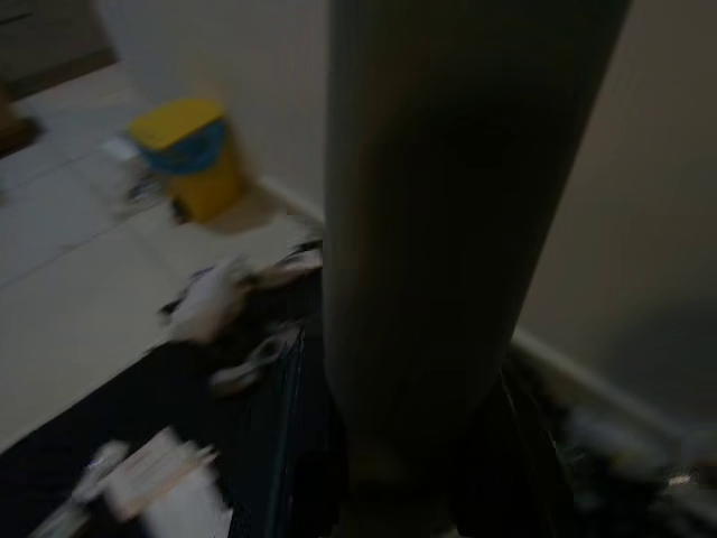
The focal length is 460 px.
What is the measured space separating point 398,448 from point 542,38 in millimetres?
55

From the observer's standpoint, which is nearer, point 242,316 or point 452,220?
point 452,220

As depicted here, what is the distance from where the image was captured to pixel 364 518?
0.247 ft

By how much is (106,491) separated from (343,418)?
83.0cm

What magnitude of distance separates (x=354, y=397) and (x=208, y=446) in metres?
0.78

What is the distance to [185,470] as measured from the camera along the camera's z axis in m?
0.71

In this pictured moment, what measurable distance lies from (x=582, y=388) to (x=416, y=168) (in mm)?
735

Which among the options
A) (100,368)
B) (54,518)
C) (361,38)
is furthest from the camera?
(100,368)

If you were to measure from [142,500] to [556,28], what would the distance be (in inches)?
32.64

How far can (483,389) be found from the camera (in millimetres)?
66

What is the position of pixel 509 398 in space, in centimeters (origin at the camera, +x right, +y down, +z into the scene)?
(2.3, 2.1, 7.1)

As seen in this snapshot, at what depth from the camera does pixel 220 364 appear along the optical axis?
837 millimetres

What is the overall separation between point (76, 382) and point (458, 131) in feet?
3.37

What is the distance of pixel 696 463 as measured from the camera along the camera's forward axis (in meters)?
0.59

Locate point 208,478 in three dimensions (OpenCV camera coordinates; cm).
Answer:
(-24.0, 33.3, 70.5)

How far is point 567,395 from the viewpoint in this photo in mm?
709

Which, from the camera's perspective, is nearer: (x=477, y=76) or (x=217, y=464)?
(x=477, y=76)

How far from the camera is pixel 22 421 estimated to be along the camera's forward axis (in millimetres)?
829

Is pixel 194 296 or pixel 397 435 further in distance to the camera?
pixel 194 296

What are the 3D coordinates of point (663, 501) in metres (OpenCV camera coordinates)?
(0.397, 0.309, 0.586)

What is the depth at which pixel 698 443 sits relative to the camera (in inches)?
23.11

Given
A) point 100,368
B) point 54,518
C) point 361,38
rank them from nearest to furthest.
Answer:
point 361,38, point 54,518, point 100,368

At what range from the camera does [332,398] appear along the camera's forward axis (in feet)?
0.22
